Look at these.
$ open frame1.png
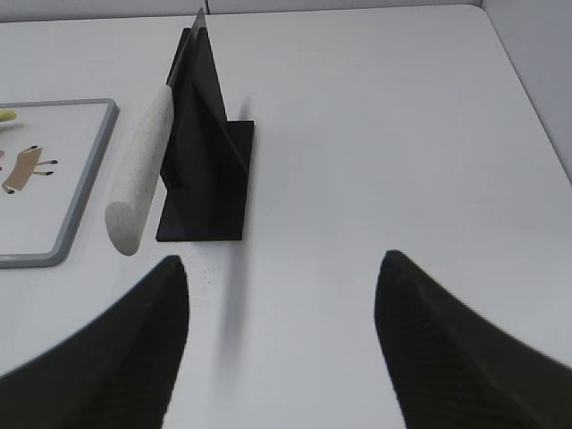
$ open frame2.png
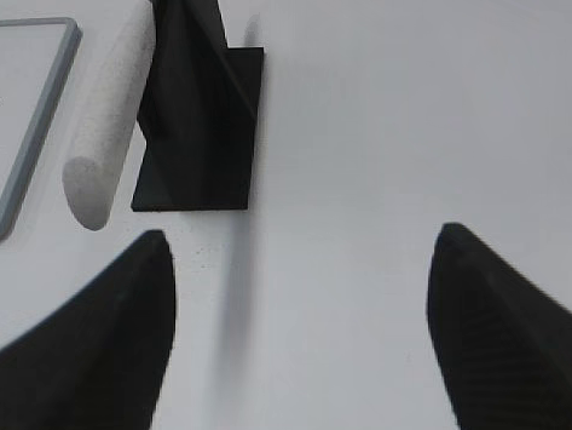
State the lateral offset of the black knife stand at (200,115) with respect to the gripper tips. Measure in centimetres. Left: 6.4 cm.
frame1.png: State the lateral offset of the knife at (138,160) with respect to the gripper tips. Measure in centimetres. Left: 8.2 cm.
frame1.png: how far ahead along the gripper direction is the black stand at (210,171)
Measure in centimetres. 28.0 cm.
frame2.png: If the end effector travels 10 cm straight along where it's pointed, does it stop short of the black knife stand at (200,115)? Yes.
